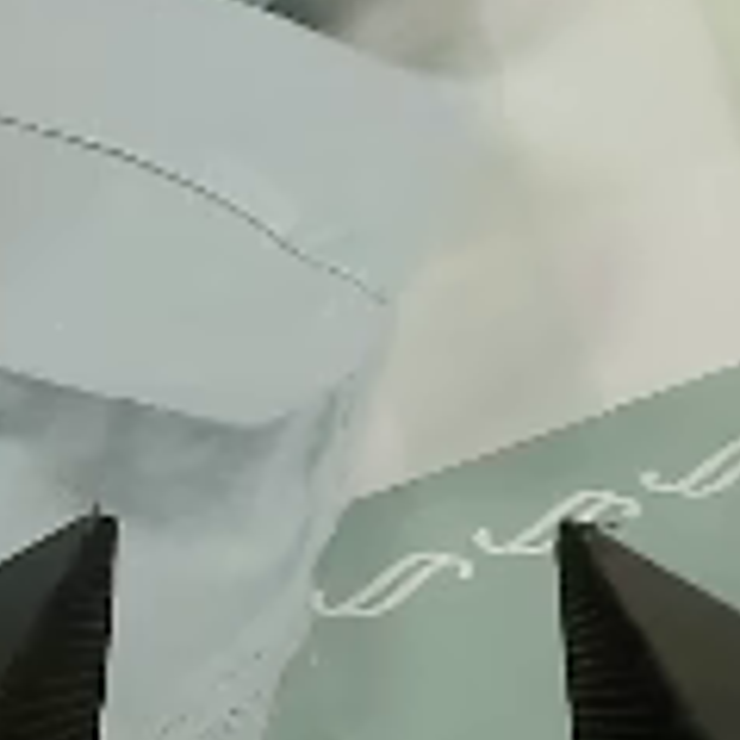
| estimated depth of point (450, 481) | 291 mm |
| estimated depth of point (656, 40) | 278 mm |
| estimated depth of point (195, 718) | 296 mm |
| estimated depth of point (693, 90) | 281 mm |
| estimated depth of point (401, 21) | 274 mm |
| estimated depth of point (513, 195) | 282 mm |
